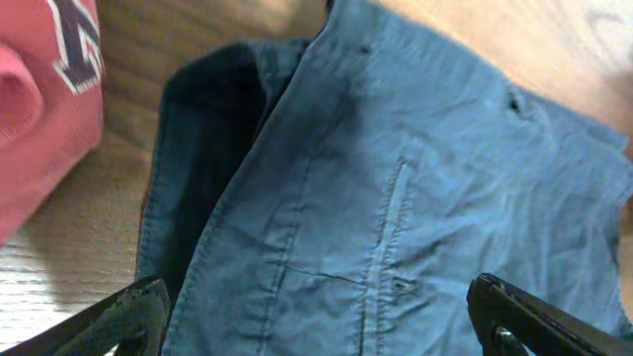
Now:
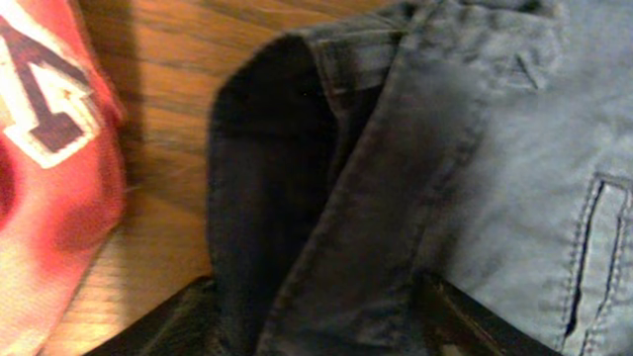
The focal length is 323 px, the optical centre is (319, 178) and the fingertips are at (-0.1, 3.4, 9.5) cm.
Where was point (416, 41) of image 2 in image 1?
[310, 55]
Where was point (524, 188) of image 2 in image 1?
[364, 159]
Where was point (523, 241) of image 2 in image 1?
[362, 191]
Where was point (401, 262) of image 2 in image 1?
[294, 193]
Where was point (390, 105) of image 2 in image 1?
[294, 88]
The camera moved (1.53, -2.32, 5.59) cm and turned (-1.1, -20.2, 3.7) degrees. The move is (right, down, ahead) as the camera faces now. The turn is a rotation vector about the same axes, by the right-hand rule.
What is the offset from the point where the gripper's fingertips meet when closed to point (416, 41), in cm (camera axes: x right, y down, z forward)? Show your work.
Match in image 1: (310, 55)
Lens distortion: small
Without the rotation = (310, 55) rotated by (1.1, 20.2, -3.7) degrees = (419, 38)
Disparity in x = 419 − 416 = 3 px, too small to triangulate
Depth by eye ≈ 9.1 cm
Right of the camera = (x − centre x) × depth ÷ focal length = (416 − 319) × 9.1 ÷ 323 = 2.7 cm
Down from the camera = (y − centre y) × depth ÷ focal length = (41 − 178) × 9.1 ÷ 323 = -3.9 cm
Offset = (right, down, depth) − fingertips = (2.7, -3.9, 9.1) − (-0.1, 3.4, 9.5) = (2.8, -7.3, -0.4) cm
Between the fingers? no
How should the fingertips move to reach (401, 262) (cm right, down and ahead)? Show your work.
Match in image 1: (294, 193)
Lens distortion: small
Without the rotation = (294, 193) rotated by (1.1, 20.2, -3.7) degrees = (411, 185)
Disparity in y = 185 − 262 = -77 px
Pixels from centre = 185 − 178 = 7 px
Depth = (focal length × move down − pixels from centre × move ahead) ÷ disparity = (323 × (-2.32) − 7 × 5.59) ÷ (-77) = (-749.36 − 39.13) ÷ (-77) = -788.49 ÷ (-77) = 10.2 cm
Right of the camera = (x − centre x) × depth ÷ focal length = (401 − 319) × 10.2 ÷ 323 = 2.6 cm
Down from the camera = (y − centre y) × depth ÷ focal length = (262 − 178) × 10.2 ÷ 323 = 2.7 cm
Offset = (right, down, depth) − fingertips = (2.6, 2.7, 10.2) − (-0.1, 3.4, 9.5) = (2.7, -0.7, 0.7) cm
Between the fingers? maybe
